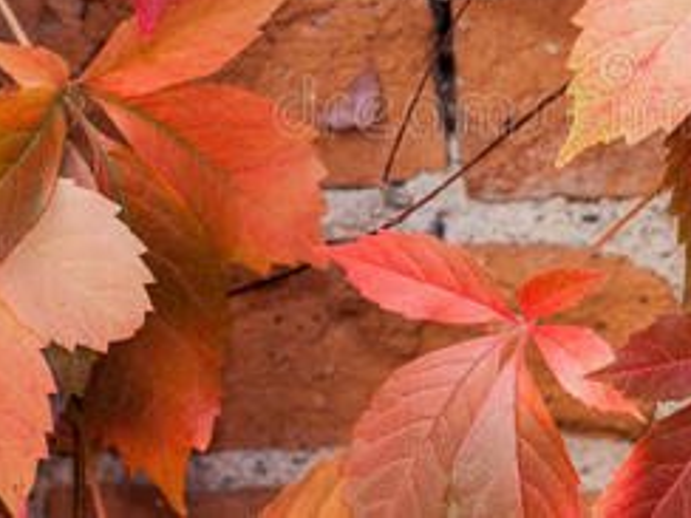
The span of the thin branch seen at (423,199) from edge to edge is 0.1 inches.
The weathered brick seen at (281,63) appears at a camera distance of 20.7 inches.
In the real scene, the weathered brick seen at (281,63) and the thin branch seen at (423,199) are separated by 2.4 inches, point to point.
